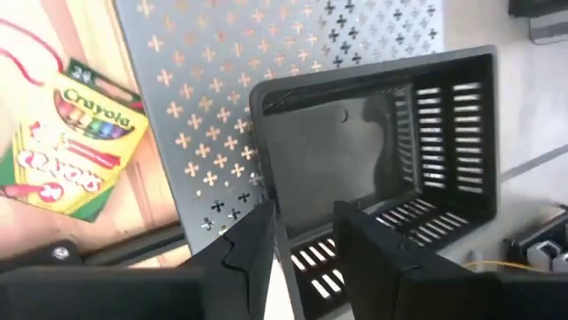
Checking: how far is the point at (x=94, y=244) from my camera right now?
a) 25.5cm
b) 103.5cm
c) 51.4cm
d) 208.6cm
a
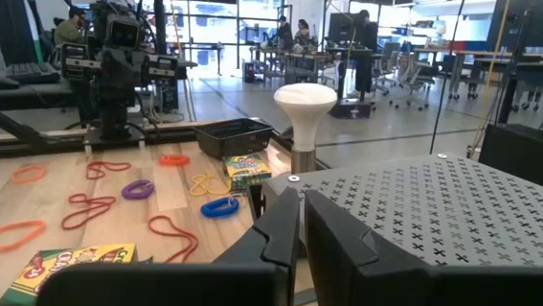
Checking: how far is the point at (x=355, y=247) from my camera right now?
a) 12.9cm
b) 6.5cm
b
